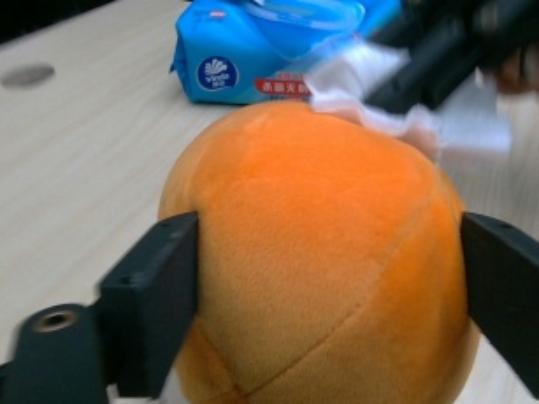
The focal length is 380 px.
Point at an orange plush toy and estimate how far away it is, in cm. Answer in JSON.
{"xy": [332, 338], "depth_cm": 7.2}
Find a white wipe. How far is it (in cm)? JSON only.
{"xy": [459, 134], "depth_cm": 13.6}
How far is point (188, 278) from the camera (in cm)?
7.9
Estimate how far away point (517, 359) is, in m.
0.073
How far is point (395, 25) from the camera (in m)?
0.149
